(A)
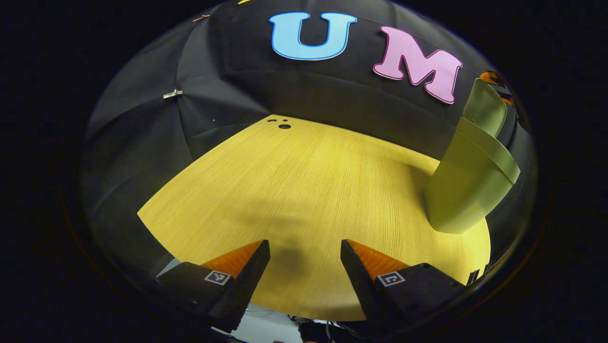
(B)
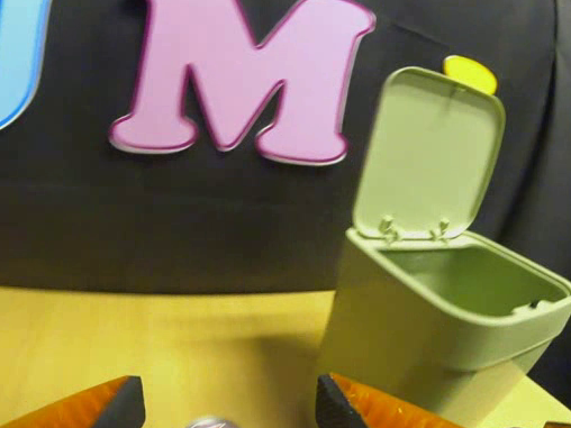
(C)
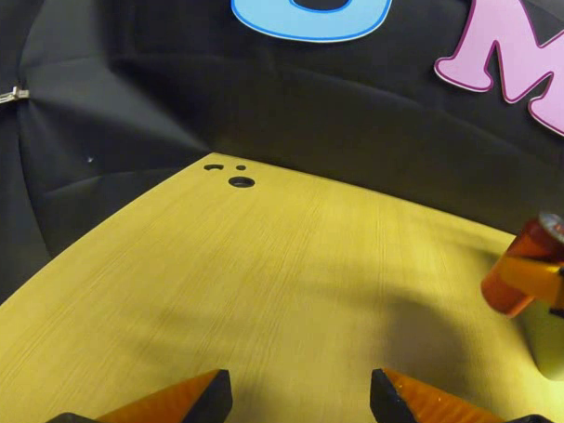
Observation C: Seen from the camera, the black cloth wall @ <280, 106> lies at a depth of five hundred eighty millimetres.
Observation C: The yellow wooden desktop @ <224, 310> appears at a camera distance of three hundred fifteen millimetres.
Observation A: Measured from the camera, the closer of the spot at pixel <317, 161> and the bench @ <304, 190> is the bench @ <304, 190>.
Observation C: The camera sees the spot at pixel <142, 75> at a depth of five hundred sixty-seven millimetres.
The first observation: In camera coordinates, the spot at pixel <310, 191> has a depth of three hundred fifty-six millimetres.
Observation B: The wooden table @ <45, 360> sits three hundred ninety-three millimetres from the camera.
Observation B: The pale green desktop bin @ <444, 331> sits two hundred five millimetres from the camera.
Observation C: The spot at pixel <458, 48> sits four hundred millimetres from the camera.
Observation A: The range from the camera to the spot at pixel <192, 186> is three hundred twenty millimetres.
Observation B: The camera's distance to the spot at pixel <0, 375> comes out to three hundred thirty millimetres.
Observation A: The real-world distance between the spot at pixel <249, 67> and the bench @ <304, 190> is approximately six hundred thirty-nine millimetres.
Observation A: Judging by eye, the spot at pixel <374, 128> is five hundred eighty-four millimetres from the camera.
